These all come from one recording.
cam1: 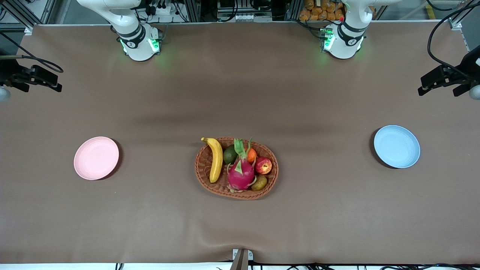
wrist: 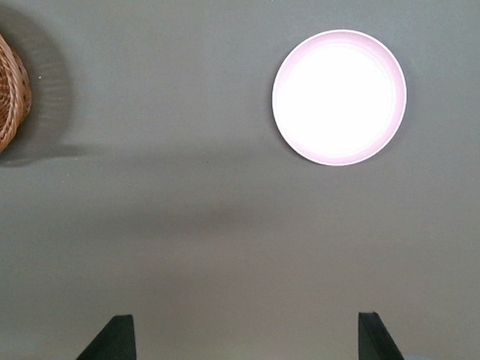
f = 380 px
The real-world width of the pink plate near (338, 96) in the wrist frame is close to 19.9 cm.
